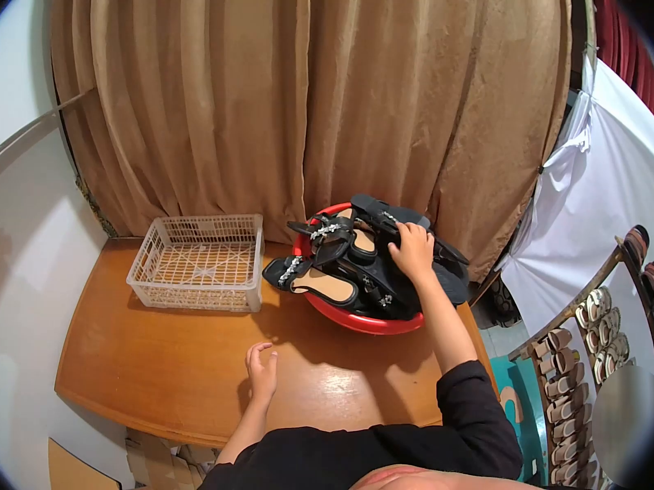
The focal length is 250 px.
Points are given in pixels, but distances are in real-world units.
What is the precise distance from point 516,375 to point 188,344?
127.7cm

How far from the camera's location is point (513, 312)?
4.403ft

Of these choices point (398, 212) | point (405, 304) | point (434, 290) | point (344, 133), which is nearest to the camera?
point (434, 290)

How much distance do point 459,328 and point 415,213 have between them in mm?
519

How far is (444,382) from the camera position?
0.339 m

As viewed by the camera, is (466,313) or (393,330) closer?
(393,330)

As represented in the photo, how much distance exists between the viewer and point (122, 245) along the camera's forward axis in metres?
0.905

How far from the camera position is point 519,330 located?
1.559m

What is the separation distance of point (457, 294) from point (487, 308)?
1.487 metres

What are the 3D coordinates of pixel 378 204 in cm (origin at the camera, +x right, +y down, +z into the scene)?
(15.7, -12.2, 75.3)

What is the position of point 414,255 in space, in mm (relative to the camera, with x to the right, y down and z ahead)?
(171, 21, 471)

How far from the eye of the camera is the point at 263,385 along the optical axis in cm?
40.9

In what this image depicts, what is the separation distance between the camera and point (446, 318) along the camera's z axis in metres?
0.397

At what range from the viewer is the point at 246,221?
34.21 inches

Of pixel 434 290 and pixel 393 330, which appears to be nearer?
pixel 434 290

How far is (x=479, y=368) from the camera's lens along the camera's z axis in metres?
0.314

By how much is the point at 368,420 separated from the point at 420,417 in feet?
0.473

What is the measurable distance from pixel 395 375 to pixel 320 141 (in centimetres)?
70.5

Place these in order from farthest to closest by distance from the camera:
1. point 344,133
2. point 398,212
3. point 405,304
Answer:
point 398,212
point 344,133
point 405,304

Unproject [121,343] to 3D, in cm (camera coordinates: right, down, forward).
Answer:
(-66.6, 32.7, 57.2)

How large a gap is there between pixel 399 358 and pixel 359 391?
163 millimetres

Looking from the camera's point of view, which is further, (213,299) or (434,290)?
(213,299)

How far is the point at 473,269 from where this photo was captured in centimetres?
98.9
